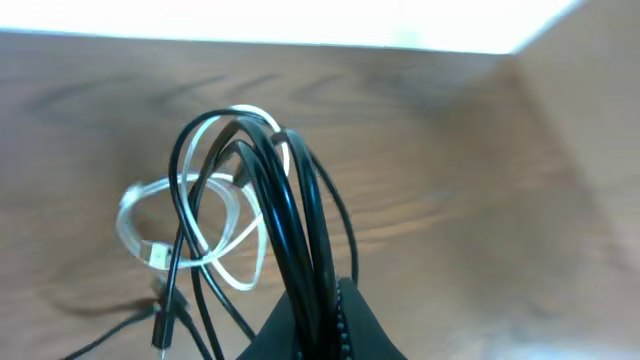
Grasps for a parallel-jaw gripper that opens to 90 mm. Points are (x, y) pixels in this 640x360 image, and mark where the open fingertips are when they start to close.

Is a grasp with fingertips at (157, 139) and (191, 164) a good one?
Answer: Yes

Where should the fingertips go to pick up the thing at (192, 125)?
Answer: [[179, 123], [200, 138]]

